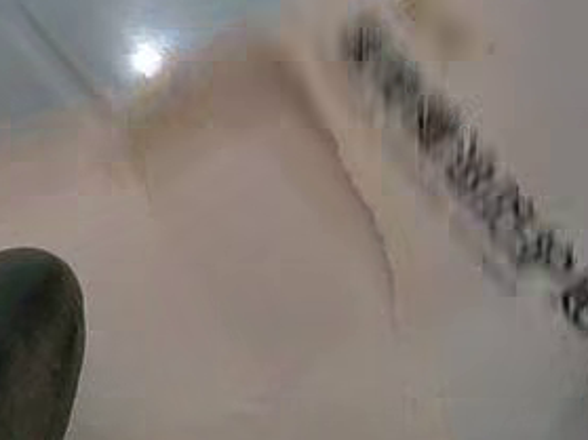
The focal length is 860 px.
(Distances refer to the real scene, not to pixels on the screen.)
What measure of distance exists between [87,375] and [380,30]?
0.072 meters

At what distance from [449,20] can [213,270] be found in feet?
0.189

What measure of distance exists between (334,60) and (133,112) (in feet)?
0.113

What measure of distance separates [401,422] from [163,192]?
2.01 inches

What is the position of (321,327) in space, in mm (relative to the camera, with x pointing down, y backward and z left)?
(15, -116, -4)

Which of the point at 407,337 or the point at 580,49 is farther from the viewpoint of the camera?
the point at 580,49

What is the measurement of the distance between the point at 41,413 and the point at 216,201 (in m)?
0.053

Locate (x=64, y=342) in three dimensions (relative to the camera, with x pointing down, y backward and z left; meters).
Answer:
(0.013, -0.091, 0.025)

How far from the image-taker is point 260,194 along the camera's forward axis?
0.419ft

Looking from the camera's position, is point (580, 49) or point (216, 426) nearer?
point (216, 426)

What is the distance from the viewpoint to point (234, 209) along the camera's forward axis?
127 mm

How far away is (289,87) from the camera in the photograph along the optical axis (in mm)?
140

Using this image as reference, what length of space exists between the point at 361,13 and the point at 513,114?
0.104 feet

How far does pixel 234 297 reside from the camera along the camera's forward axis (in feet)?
0.395

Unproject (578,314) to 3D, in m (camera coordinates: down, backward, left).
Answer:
(0.013, -0.114, -0.038)

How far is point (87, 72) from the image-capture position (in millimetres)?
171

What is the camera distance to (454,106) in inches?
5.24

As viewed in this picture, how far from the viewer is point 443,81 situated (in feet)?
0.444

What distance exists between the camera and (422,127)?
132 mm

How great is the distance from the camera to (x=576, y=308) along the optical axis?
11.4 centimetres

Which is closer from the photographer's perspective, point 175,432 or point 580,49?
point 175,432
